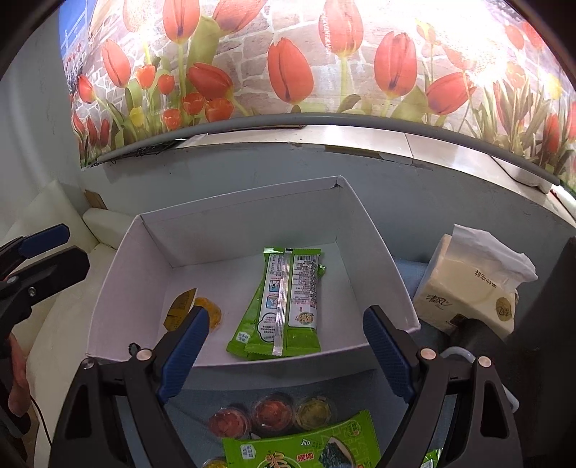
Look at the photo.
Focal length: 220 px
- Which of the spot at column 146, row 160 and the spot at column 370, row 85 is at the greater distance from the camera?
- The farther one is the spot at column 146, row 160.
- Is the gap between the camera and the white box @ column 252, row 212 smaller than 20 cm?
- nope
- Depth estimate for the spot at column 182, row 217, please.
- 28 cm.
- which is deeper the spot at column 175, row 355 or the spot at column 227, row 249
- The spot at column 227, row 249, it's more distant.
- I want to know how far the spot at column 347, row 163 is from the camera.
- Around 32 cm.
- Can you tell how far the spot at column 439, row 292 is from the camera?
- The spot at column 439, row 292 sits about 19 cm away.
